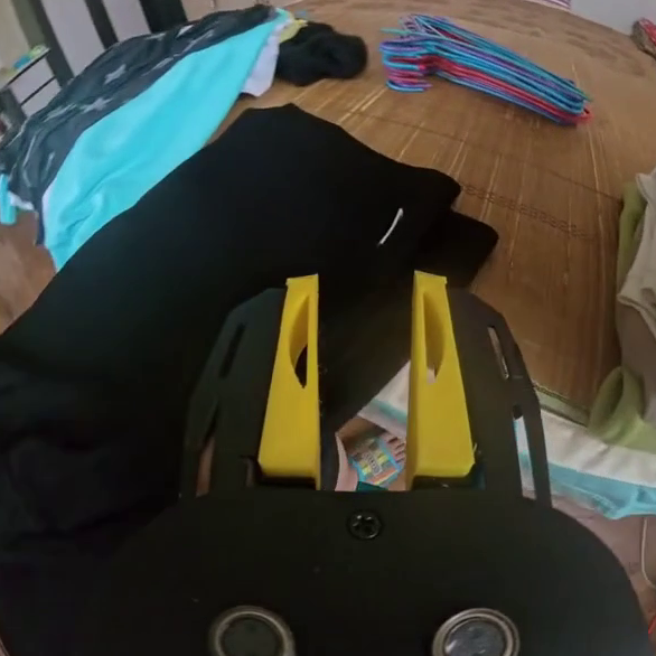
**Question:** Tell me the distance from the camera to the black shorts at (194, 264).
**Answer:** The black shorts at (194, 264) sit about 29.6 centimetres away.

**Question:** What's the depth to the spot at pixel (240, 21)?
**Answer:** Around 41.5 centimetres.

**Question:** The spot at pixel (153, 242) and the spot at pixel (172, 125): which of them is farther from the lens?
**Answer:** Probably the spot at pixel (172, 125).

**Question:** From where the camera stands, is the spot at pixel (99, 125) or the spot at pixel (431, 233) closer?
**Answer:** That's the spot at pixel (431, 233).

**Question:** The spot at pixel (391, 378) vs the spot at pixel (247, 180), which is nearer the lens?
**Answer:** That would be the spot at pixel (391, 378).

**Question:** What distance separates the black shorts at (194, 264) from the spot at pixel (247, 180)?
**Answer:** Approximately 11.9 centimetres.

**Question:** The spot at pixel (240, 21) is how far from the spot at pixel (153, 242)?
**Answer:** My estimate is 49.9 centimetres.

